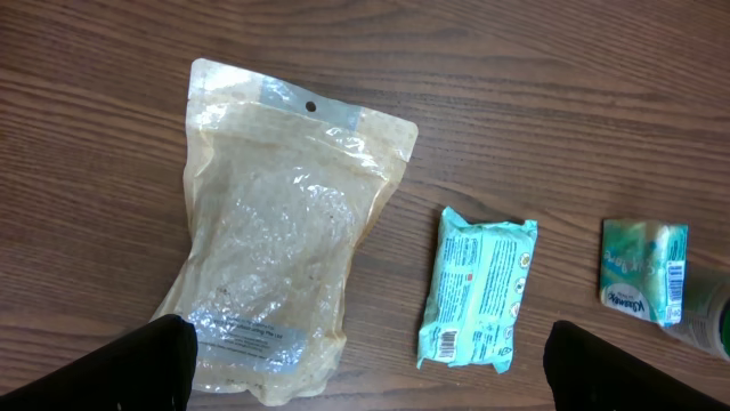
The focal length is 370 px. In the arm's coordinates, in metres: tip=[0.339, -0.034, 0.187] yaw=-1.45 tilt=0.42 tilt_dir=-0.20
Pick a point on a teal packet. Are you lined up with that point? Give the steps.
Teal packet: pixel (485, 250)
Spot straight below the gripper: (330, 242)
Offset right in the picture ≈ 0.115 m
Offset up in the picture ≈ -0.008 m
Picture right, in the arm's axes = (cos(yaw), sin(yaw)) = (cos(-1.45), sin(-1.45)) = (0.121, -0.993)
Picture up, in the arm's axes = (-sin(yaw), cos(yaw)) = (0.993, 0.121)
Move = offset right × picture right + offset up × picture up = 0.115 × (0.121, -0.993) + (-0.008) × (0.993, 0.121) = (0.006, -0.115) m
New position = tip + move = (0.339, -0.034) + (0.006, -0.115) = (0.345, -0.149) m
Distance to move = √(0.006² + (-0.115)²) = 0.115 m
Lined up (within 0.02 m)? 0.115 ≥ 0.02, so no
